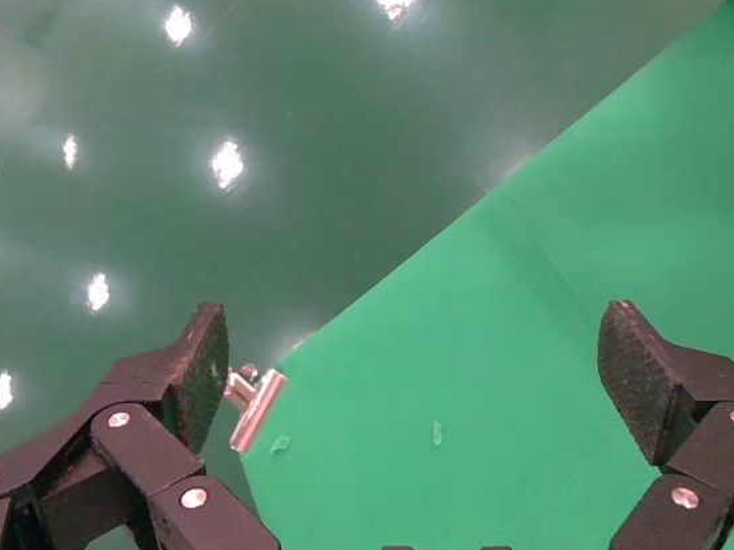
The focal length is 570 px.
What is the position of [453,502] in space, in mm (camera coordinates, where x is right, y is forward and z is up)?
(48, 314, -126)

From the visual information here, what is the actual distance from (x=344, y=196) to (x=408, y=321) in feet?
0.421

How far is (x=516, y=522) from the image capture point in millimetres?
298

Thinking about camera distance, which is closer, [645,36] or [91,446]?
[91,446]

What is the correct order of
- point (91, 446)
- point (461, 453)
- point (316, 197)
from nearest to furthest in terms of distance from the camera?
point (91, 446) < point (461, 453) < point (316, 197)

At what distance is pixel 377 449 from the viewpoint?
34.6 cm

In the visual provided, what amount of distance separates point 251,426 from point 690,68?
0.351 m

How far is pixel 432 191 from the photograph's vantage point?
39.3cm

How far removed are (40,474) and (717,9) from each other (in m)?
0.369

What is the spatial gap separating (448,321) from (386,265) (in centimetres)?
7.7

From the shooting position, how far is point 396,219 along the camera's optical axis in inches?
15.91

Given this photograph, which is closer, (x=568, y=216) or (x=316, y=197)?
(x=568, y=216)

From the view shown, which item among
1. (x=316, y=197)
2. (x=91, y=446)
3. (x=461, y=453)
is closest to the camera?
(x=91, y=446)

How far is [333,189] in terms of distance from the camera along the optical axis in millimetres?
443

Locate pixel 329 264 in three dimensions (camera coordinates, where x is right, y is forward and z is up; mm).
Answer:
(-28, 431, 8)

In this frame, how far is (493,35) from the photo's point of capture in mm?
394

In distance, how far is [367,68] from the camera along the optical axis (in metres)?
0.450

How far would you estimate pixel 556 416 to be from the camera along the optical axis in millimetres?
296

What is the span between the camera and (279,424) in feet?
1.292

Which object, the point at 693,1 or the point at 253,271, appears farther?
the point at 253,271

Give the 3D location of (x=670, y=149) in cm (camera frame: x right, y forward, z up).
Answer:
(16.2, 30.7, 6.7)

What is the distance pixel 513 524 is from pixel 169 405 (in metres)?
0.240

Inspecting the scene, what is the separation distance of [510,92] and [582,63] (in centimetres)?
4.6
